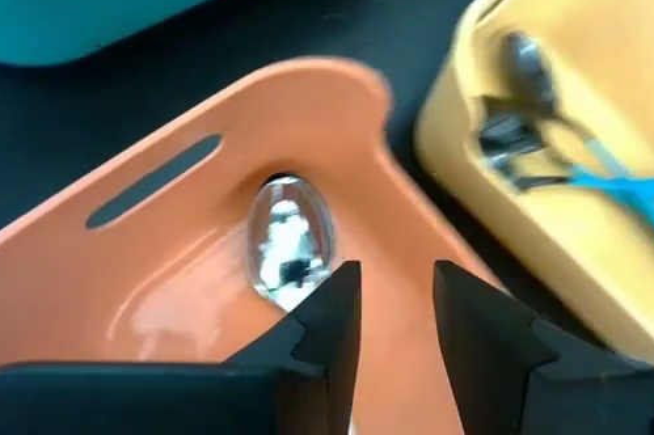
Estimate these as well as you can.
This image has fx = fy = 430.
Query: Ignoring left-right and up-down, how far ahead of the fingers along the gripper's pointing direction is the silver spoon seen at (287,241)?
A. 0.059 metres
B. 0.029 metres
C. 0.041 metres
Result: A
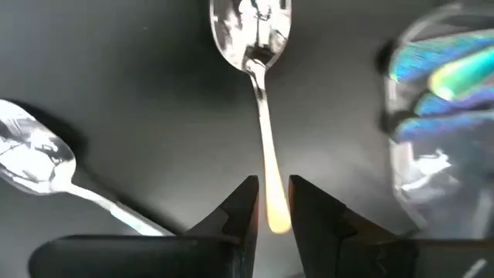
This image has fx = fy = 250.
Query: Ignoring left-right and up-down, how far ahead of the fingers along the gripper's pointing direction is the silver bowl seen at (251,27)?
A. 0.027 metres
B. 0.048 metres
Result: A
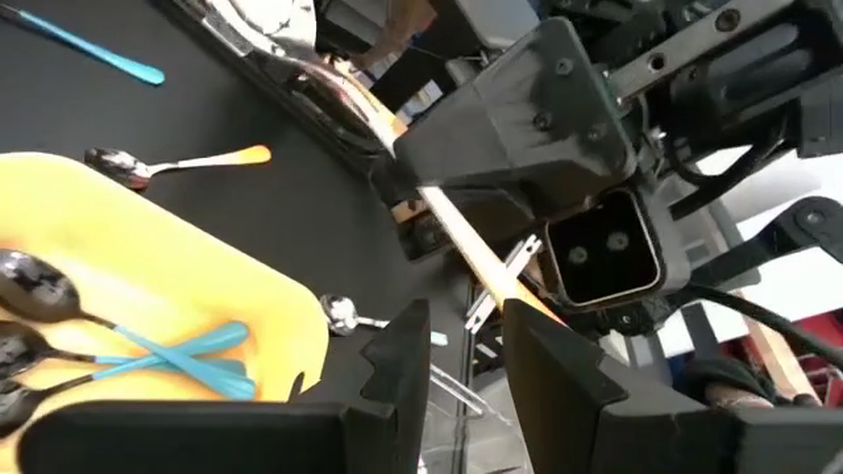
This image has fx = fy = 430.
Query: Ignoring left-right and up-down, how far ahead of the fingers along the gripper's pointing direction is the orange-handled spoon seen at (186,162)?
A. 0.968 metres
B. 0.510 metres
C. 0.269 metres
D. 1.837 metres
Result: C
